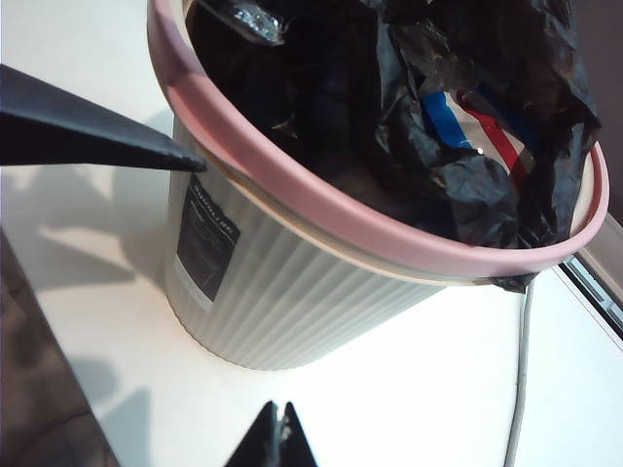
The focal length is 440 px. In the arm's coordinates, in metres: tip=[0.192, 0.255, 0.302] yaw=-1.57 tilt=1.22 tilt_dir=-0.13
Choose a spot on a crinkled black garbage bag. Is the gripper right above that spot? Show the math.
Crinkled black garbage bag: at (389, 58)
Where the gripper would land: below the picture
Offset right in the picture ~ 0.022 m
Offset up in the picture ~ 0.105 m
Picture right, in the arm's axes = (cos(yaw), sin(yaw)) = (cos(-1.57), sin(-1.57)) = (0.001, -1.000)
Picture up, in the arm's axes = (-sin(yaw), cos(yaw)) = (1.000, 0.001)
Move = offset right * picture right + offset up * picture up = 0.022 * (0.001, -1.000) + 0.105 * (1.000, 0.001) = (0.105, -0.022) m
Goal = tip + move = (0.192, 0.255) + (0.105, -0.022) = (0.297, 0.233) m
Length of the move = sqrt(0.105**2 + (-0.022)**2) = 0.107 m
Lined up (within 0.02 m)? 0.107 >= 0.02, so no
